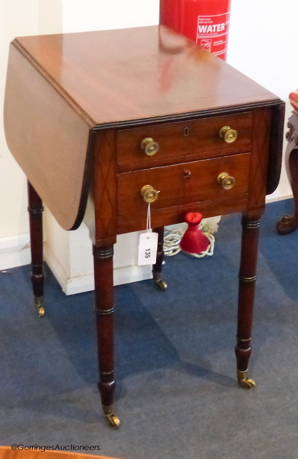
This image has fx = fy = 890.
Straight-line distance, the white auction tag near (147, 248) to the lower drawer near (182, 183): 0.16 m.
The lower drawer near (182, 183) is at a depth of 1.87 m.
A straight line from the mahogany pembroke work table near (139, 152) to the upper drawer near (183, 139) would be 0.10 m long.
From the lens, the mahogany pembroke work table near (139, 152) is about 1.79 m away.
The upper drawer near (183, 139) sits 1.82 m from the camera.
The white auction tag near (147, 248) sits 1.92 m from the camera.
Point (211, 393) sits 2.20 m from the camera.
